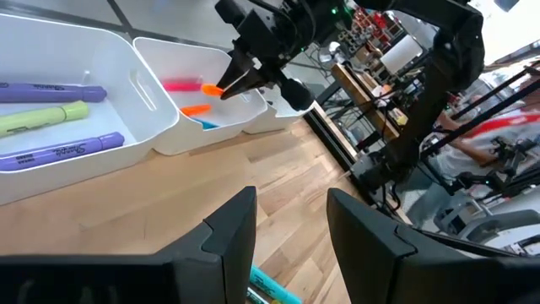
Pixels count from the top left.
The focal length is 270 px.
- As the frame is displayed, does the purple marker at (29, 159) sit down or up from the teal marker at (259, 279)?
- Up.
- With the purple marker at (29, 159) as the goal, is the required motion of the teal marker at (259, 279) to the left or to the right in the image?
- Left.
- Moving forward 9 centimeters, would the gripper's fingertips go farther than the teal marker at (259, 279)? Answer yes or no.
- No.
